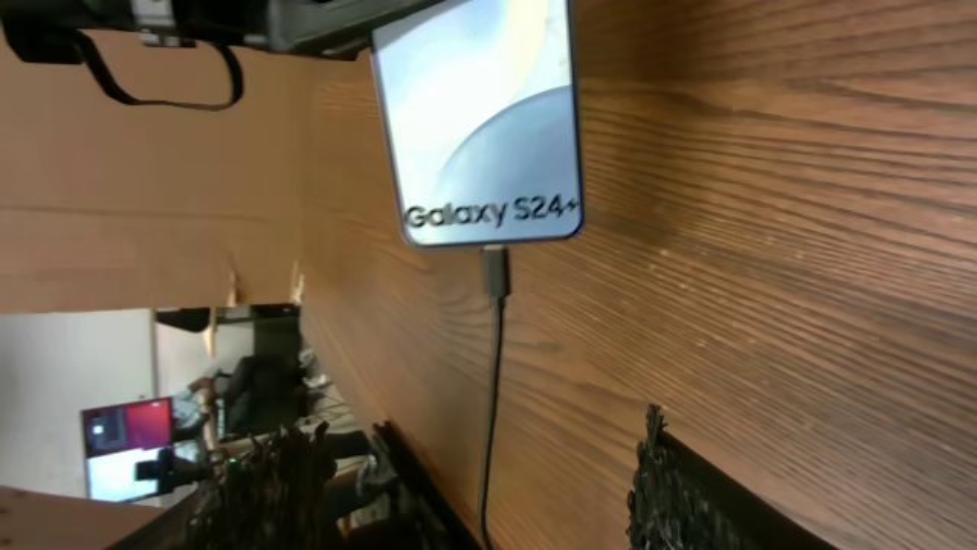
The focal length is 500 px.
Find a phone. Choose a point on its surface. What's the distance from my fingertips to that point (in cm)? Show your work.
Where the fingertips would meet: pixel (483, 454), depth ≈ 9.5 cm
Phone: pixel (473, 60), depth ≈ 17.6 cm
Ahead = object depth - fingertip depth = 17.6 - 9.5 = 8.1 cm
Right of the fingertips ≈ -0.4 cm
Down from the fingertips ≈ -11.0 cm
Straight-line distance = sqrt(ahead^2 + right^2 + down^2) = sqrt(8.1^2 + (-0.4)^2 + (-11.0)^2) = 13.7 cm
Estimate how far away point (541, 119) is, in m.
0.176
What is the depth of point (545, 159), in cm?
18.0
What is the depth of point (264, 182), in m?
0.803
